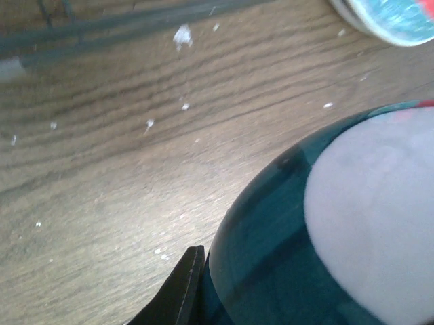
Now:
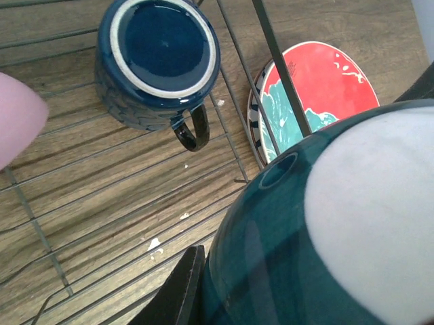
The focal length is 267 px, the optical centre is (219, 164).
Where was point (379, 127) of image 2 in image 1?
on the gripper
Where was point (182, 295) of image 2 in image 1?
on the gripper
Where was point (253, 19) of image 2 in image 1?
out of view
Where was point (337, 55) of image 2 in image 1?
out of view
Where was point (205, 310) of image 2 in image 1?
on the gripper
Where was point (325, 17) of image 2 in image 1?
out of view
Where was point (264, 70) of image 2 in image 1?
out of view
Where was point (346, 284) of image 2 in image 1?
on the gripper
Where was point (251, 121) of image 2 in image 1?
out of view
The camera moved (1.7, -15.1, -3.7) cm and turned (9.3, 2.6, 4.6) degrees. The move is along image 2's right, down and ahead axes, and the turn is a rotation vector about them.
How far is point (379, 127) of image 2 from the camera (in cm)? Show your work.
Match in image 1: it moves with the camera, so can't triangulate
Estimated depth ≈ 6.7 cm
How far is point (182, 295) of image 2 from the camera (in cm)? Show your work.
Match in image 1: it moves with the camera, so can't triangulate
Estimated depth ≈ 6.1 cm
